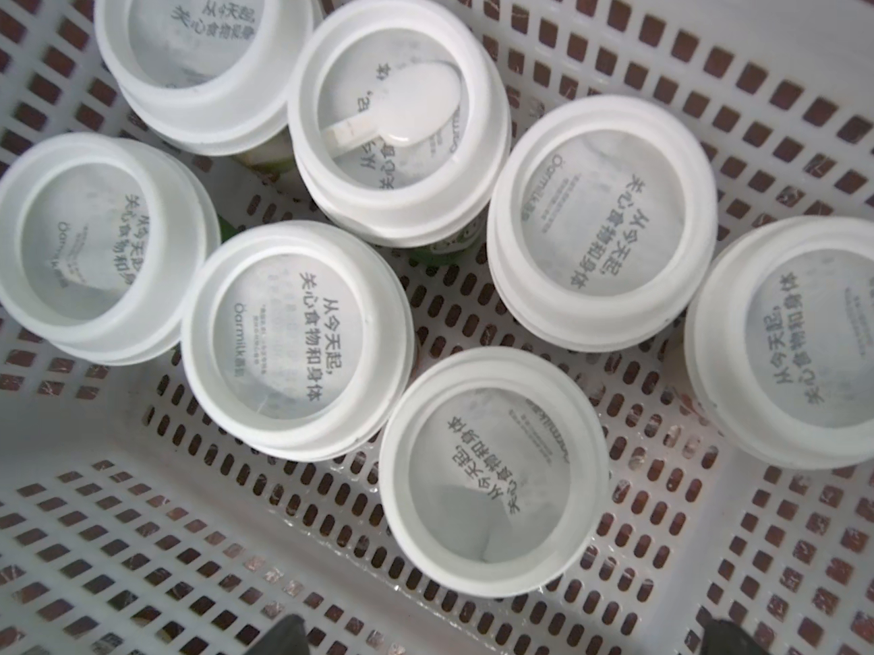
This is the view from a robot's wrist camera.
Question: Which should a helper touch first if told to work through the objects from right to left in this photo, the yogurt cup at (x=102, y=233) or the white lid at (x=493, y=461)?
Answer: the white lid

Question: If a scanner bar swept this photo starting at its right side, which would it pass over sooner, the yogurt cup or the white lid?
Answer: the white lid

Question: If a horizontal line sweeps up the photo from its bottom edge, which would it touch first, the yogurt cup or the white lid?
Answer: the white lid

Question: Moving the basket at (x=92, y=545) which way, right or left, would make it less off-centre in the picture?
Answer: right

